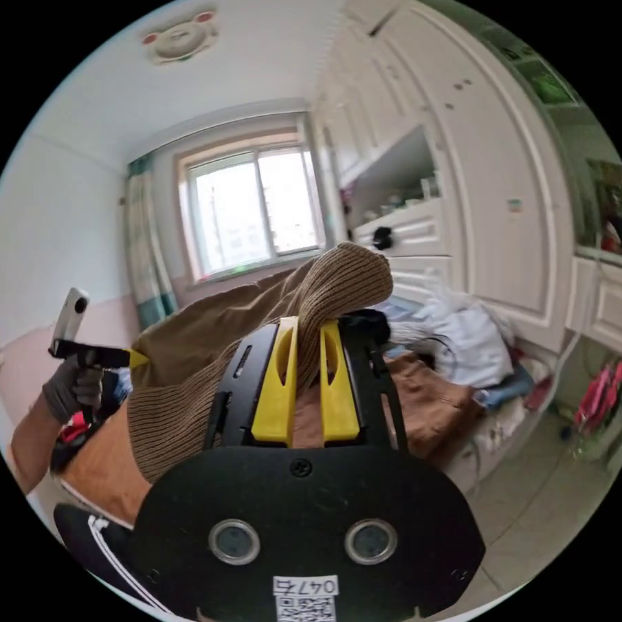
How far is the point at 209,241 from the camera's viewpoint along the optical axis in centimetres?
265.8

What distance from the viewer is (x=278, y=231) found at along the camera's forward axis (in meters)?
2.78

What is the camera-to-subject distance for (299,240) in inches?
112.72

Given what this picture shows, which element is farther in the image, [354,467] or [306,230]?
[306,230]

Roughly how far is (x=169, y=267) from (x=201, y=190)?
1287 millimetres

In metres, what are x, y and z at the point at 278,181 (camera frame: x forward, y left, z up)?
(2.584, 0.500, 1.971)

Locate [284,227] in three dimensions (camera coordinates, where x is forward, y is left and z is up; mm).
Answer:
(2783, 397, 1258)

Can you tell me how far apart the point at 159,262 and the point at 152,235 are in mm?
442

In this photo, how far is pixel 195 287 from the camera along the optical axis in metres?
2.54

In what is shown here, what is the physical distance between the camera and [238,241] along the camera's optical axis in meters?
2.75

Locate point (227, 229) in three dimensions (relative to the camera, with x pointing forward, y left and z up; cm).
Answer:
(268.1, 126.8, 124.5)

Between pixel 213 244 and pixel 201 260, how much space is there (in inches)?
12.03

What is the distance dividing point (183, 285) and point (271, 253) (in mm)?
1401

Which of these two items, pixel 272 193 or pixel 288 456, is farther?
pixel 272 193

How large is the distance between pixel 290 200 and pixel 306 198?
9.94 inches

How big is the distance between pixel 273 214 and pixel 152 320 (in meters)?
2.35

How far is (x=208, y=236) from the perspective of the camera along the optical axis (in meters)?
2.64

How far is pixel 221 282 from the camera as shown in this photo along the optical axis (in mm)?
2596

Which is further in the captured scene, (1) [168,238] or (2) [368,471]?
(1) [168,238]

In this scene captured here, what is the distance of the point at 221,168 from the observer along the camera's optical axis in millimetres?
2397

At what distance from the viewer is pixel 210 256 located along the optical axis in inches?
106.64
